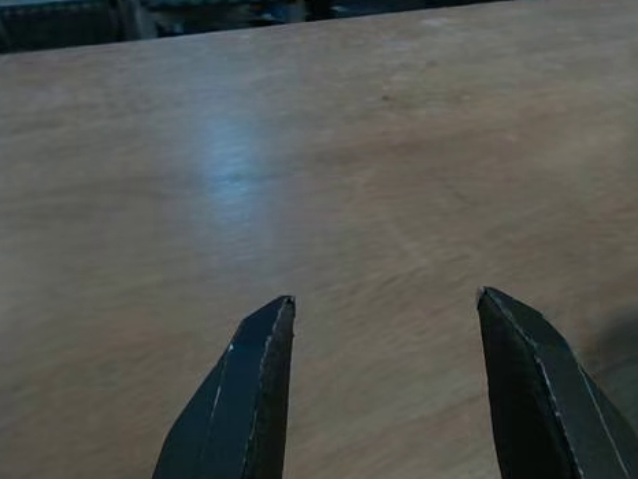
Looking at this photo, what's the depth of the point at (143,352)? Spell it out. Nineteen centimetres.
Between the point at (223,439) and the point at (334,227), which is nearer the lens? The point at (223,439).
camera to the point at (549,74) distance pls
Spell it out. Thirty-eight centimetres.
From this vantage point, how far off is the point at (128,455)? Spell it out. Sixteen centimetres.
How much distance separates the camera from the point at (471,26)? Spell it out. Forty-six centimetres.
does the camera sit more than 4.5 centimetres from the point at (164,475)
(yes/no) Yes.
